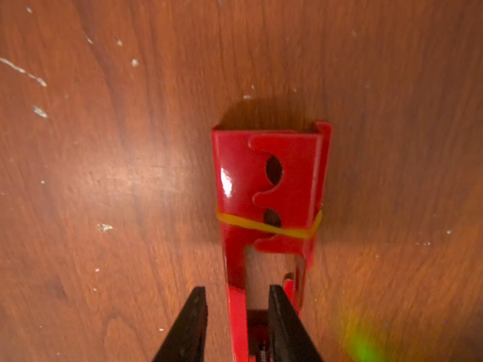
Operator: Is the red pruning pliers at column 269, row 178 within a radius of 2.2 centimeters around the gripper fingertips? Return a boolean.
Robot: False
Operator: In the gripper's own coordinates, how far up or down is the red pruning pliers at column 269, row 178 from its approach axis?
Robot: Up: 4.6 centimeters
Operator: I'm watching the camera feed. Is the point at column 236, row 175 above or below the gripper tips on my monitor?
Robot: Above
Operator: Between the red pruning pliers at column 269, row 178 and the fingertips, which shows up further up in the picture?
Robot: The red pruning pliers at column 269, row 178
